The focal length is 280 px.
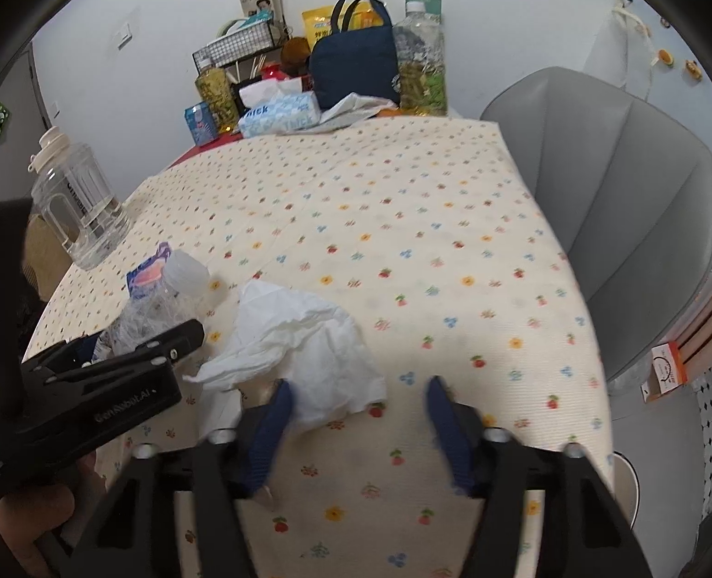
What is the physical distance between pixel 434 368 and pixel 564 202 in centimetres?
46.5

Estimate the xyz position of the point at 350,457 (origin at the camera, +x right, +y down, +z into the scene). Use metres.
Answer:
(-0.003, 0.075, 0.111)

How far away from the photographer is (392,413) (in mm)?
123

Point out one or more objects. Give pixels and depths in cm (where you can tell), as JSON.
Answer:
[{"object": "grey chair", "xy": [610, 201]}, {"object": "crumpled white tissue", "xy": [307, 343], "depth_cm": 13.0}, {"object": "bottle", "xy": [151, 311], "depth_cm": 14.8}]

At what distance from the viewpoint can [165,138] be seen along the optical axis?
2.762ft

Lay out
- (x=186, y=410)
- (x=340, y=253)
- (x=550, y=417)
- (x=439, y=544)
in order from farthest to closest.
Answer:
(x=340, y=253) > (x=186, y=410) > (x=550, y=417) > (x=439, y=544)

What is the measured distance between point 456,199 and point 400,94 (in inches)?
13.39

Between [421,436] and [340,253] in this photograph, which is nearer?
[421,436]

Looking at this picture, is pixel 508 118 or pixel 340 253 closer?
pixel 340 253

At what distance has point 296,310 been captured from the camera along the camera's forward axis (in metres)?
0.14

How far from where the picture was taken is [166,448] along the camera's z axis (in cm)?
11.7

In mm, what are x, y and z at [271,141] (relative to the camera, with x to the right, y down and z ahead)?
(-138, -247, 408)

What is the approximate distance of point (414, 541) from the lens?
8.1cm

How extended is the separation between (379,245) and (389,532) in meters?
0.18

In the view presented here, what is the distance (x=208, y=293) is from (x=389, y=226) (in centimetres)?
14.8

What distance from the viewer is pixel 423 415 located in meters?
0.12

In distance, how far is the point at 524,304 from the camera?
0.495ft

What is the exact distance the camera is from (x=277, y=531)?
0.289ft
